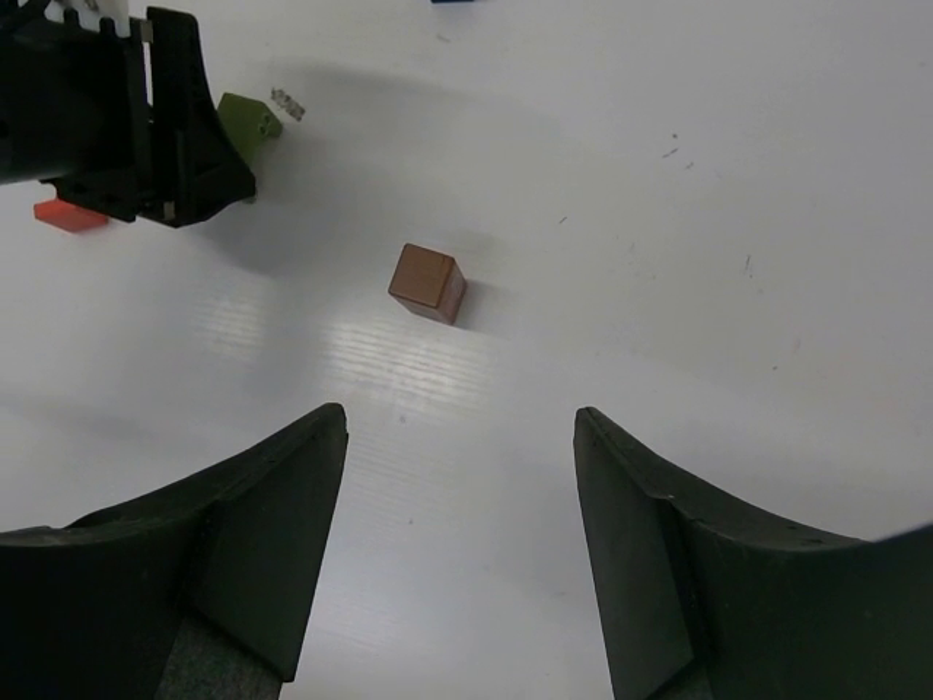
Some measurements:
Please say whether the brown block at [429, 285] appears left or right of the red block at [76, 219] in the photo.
right

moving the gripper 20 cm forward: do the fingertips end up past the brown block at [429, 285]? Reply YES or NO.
YES

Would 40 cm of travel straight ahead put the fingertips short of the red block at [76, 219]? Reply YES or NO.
NO

